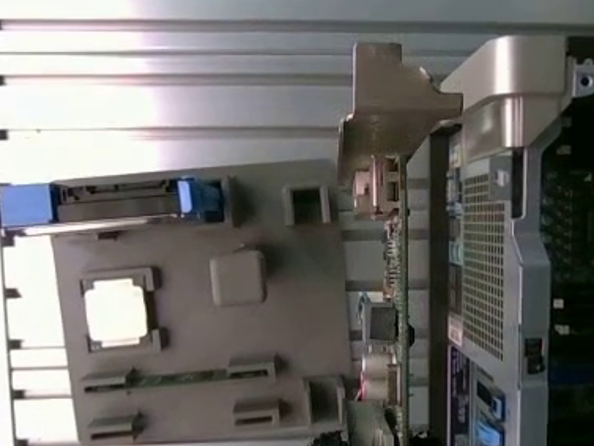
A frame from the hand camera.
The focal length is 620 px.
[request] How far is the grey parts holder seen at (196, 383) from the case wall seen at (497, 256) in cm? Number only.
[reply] 25.3
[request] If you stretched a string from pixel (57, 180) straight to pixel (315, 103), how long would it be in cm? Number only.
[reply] 20.6
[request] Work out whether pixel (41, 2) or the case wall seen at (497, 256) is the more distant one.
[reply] pixel (41, 2)
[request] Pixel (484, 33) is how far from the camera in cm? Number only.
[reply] 48.8
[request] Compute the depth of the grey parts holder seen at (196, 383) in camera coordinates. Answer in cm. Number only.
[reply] 47.8
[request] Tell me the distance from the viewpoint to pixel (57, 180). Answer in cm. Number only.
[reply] 49.1
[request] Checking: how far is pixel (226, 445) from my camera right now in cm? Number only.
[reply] 49.0
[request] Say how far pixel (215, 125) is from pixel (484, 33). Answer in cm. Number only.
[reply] 22.1
